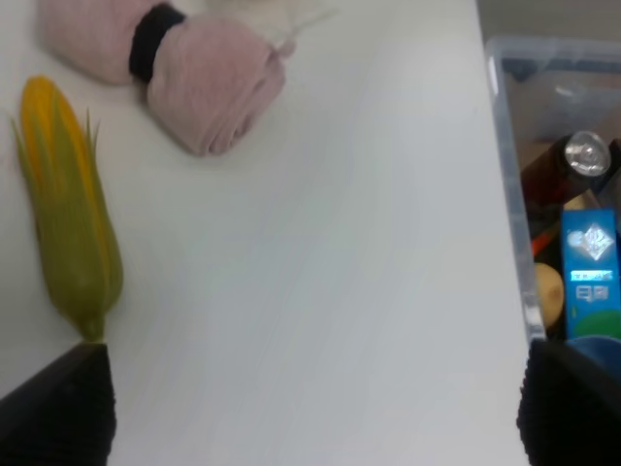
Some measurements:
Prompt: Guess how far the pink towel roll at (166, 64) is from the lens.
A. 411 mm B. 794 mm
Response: A.

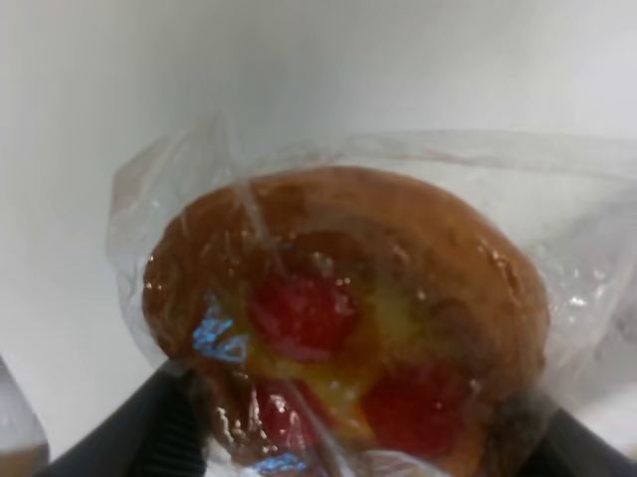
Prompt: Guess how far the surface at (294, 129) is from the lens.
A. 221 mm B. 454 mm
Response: A.

